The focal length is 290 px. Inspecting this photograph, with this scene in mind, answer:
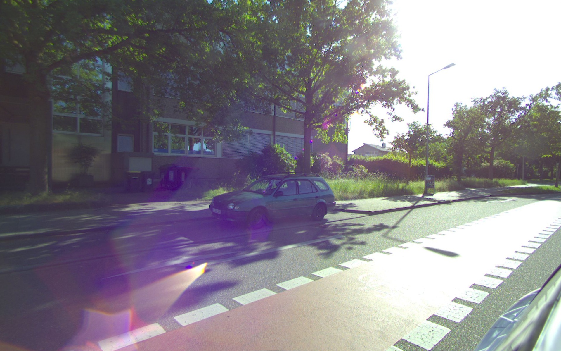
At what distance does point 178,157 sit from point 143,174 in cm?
524

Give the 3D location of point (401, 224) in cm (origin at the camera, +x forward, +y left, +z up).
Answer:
(865, -372, -151)

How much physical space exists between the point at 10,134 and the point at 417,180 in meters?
27.6

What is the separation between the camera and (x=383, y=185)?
17.6 meters

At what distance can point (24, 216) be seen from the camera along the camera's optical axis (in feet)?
24.9

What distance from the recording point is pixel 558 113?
1149 inches

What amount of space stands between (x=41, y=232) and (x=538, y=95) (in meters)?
42.9

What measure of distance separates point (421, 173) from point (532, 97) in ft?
50.6

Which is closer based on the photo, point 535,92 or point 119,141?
point 119,141

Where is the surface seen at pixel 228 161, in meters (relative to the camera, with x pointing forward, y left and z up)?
(22.48, 3.71, 0.82)

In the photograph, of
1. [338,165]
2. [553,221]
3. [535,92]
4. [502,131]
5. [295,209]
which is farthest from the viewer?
[502,131]

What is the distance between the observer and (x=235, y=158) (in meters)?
22.9

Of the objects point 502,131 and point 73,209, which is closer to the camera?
point 73,209

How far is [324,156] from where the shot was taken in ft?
82.6

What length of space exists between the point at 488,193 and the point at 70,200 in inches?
980

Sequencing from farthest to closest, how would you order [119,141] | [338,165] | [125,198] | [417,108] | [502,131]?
[502,131]
[338,165]
[119,141]
[417,108]
[125,198]

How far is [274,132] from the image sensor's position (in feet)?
83.2

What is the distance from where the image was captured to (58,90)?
13.2 m

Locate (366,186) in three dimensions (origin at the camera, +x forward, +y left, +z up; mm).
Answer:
(16589, -5157, -808)

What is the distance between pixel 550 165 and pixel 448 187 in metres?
63.6

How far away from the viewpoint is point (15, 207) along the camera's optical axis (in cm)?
796

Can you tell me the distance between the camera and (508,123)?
124 ft

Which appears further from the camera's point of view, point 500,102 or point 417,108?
point 500,102
